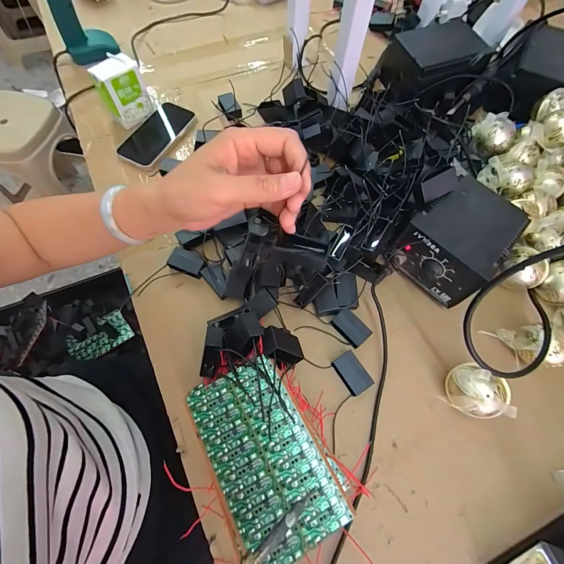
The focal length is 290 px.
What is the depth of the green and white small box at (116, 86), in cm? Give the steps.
Edges: (107, 53), (142, 123)
True size ≈ 12.8 cm
Size in pixels = √((142 - 107)² + (123 - 53)²) = 78 px
Depth = focal length · true size / size in pixels = 290 · 12.8 / 78 = 47.6 cm
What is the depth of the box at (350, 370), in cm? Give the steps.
Edges: (339, 355), (365, 391)
True size ≈ 5.4 cm
Size in pixels = √((365 - 339)² + (391 - 355)²) = 44 px
Depth = focal length · true size / size in pixels = 290 · 5.4 / 44 = 35.6 cm
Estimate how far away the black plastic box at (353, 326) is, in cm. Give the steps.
Edges: (337, 313), (364, 341)
True size ≈ 5.2 cm
Size in pixels = √((364 - 337)² + (341 - 313)²) = 39 px
Depth = focal length · true size / size in pixels = 290 · 5.2 / 39 = 38.7 cm
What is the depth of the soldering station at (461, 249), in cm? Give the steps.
Edges: (492, 190), (423, 290)
True size ≈ 16.4 cm
Size in pixels = √((492 - 423)² + (290 - 190)²) = 121 px
Depth = focal length · true size / size in pixels = 290 · 16.4 / 121 = 39.3 cm
